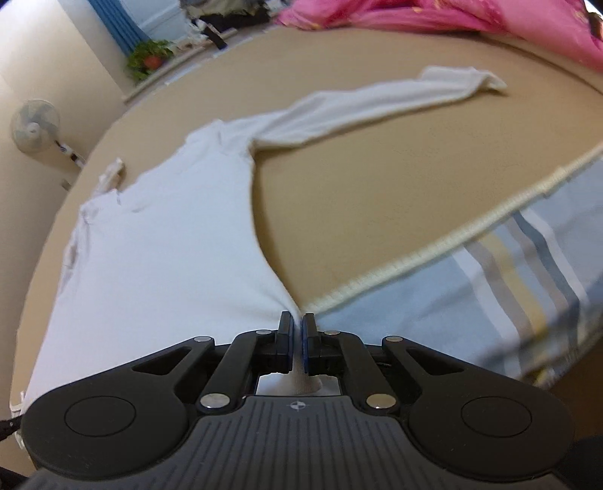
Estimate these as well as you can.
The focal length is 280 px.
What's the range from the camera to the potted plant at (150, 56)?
1728 mm

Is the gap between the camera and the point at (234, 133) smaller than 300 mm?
No

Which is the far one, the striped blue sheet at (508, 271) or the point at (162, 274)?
The point at (162, 274)

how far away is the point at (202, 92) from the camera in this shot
820 mm

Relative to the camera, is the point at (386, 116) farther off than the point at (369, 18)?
No

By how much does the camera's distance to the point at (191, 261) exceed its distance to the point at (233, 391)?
277 mm

